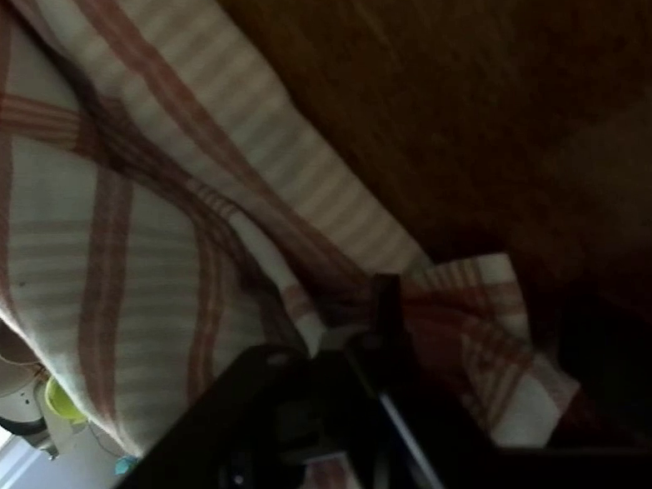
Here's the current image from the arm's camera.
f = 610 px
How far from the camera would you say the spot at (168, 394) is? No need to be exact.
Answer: Approx. 15 cm
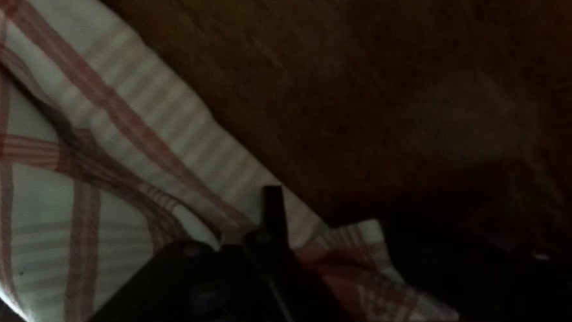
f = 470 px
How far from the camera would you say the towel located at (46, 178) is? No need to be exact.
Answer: Approx. 16 cm
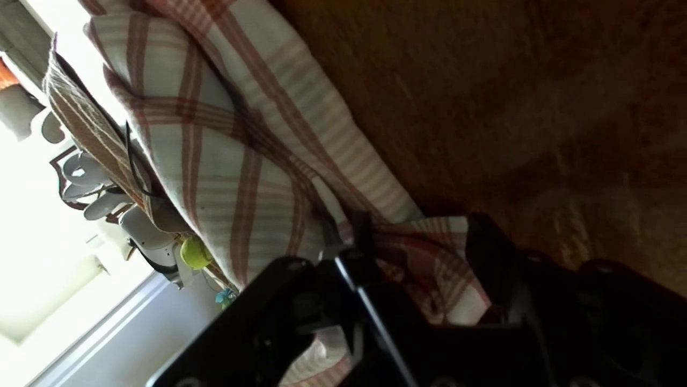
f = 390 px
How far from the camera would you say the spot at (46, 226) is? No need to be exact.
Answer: Approx. 422 cm
